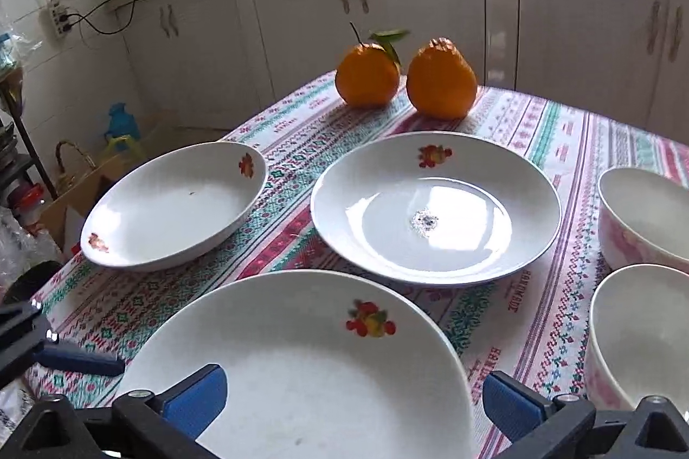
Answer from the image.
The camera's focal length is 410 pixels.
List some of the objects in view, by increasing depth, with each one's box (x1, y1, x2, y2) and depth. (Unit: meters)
white plate: [311, 132, 561, 286], 0.319 m
white plate: [80, 141, 267, 271], 0.358 m
orange fruit: [407, 38, 478, 120], 0.394 m
orange fruit: [335, 43, 400, 108], 0.436 m
cardboard box: [40, 156, 126, 255], 0.948 m
blue plastic bottle: [106, 102, 140, 140], 1.425 m

